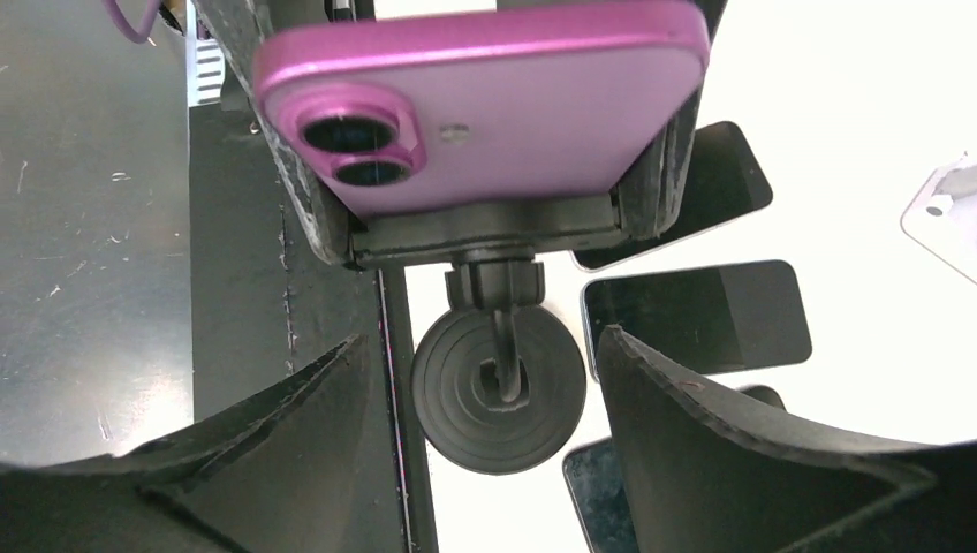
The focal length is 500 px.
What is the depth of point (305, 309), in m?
0.338
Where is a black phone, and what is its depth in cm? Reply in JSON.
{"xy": [717, 316], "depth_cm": 32.9}
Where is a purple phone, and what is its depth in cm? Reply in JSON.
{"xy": [442, 112], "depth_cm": 8.2}
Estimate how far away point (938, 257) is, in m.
0.340
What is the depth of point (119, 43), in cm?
38.1
